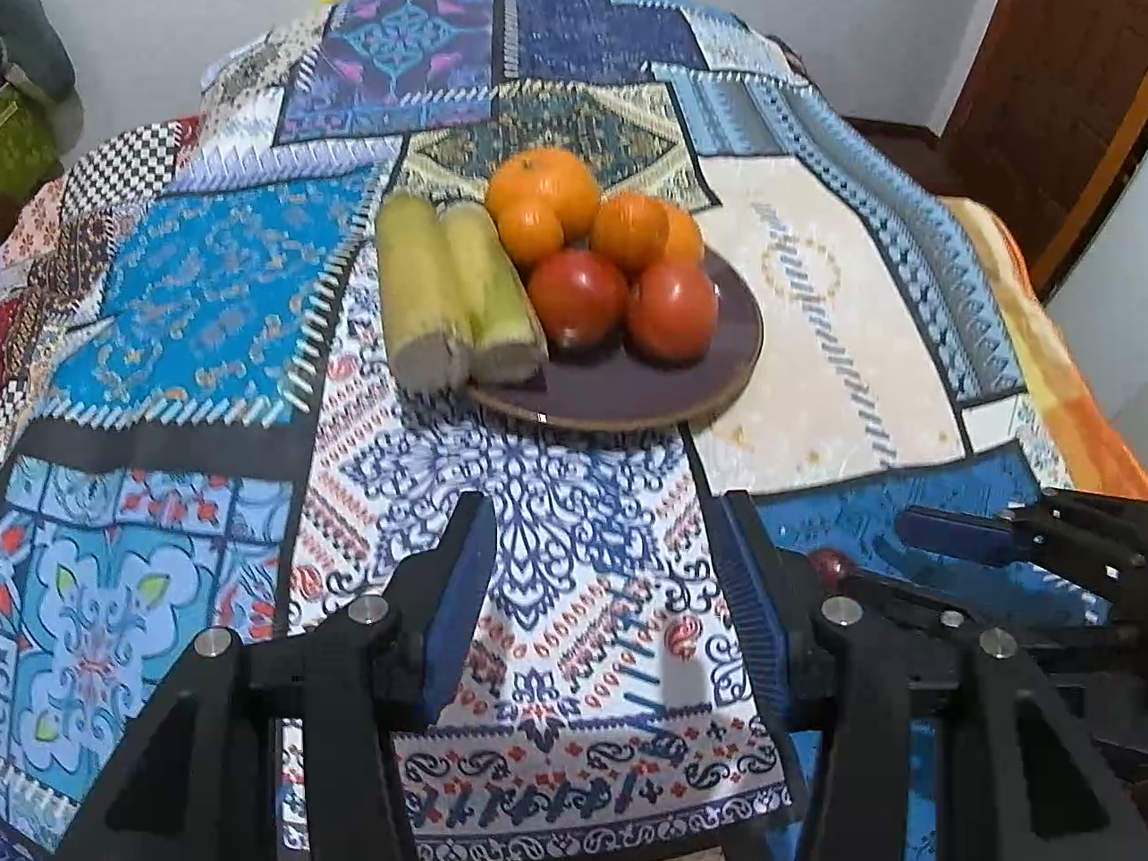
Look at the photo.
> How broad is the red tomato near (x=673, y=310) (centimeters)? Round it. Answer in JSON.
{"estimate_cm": 4}
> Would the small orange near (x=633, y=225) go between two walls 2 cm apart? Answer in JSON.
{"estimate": false}
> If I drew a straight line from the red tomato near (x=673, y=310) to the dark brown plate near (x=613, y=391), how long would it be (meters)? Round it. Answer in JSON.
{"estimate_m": 0.05}
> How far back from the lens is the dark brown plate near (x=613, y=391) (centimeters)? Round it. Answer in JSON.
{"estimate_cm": 25}
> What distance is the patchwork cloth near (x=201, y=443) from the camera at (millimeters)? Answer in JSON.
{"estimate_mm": 201}
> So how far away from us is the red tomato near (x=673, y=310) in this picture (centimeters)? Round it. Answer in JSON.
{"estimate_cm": 25}
